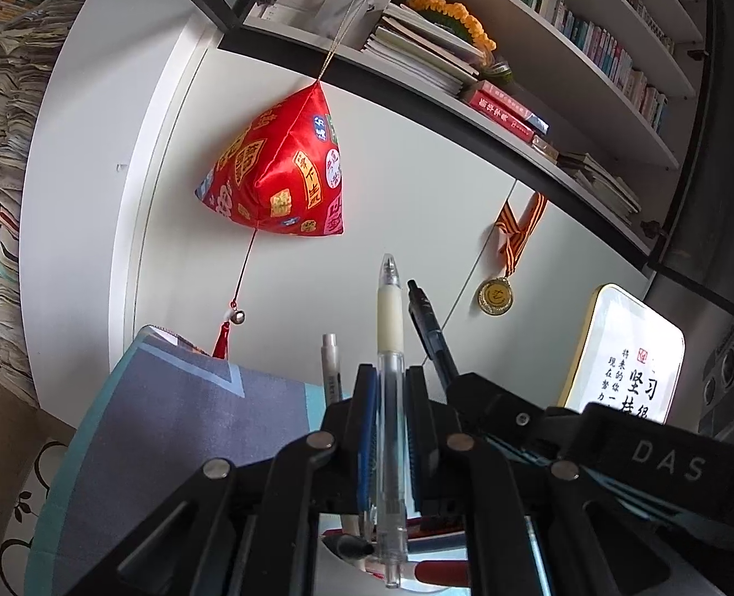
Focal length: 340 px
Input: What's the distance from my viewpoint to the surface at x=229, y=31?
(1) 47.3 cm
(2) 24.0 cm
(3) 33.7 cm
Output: 3
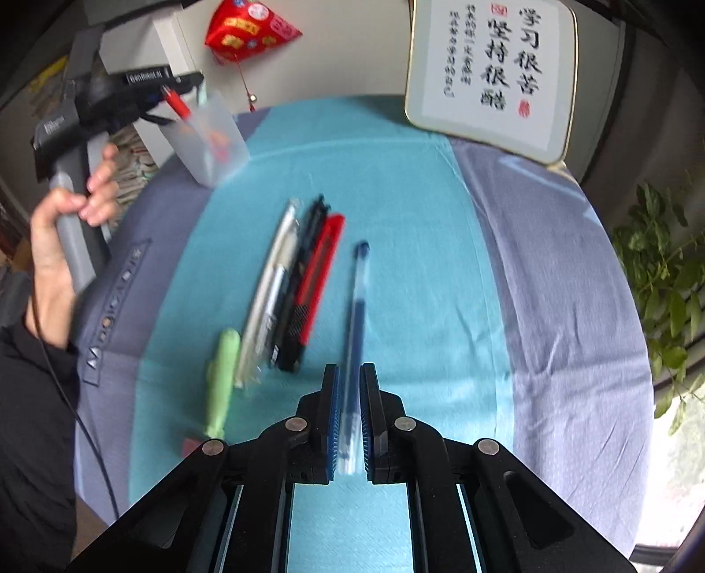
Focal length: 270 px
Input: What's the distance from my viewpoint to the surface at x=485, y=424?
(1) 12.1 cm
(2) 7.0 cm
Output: 1
